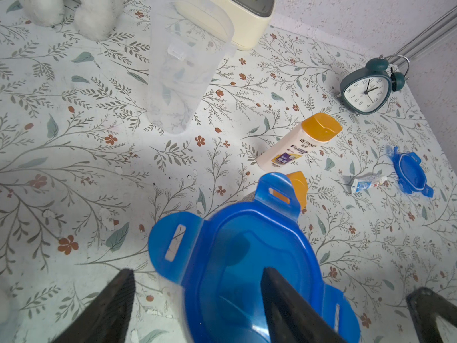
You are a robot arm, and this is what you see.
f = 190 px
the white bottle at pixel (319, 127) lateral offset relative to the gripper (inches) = right by 5
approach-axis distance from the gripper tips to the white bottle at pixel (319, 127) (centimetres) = 15
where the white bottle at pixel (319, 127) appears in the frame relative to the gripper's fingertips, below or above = above
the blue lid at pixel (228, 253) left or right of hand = right
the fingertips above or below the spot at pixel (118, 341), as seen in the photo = above
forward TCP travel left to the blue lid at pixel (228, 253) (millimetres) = 9
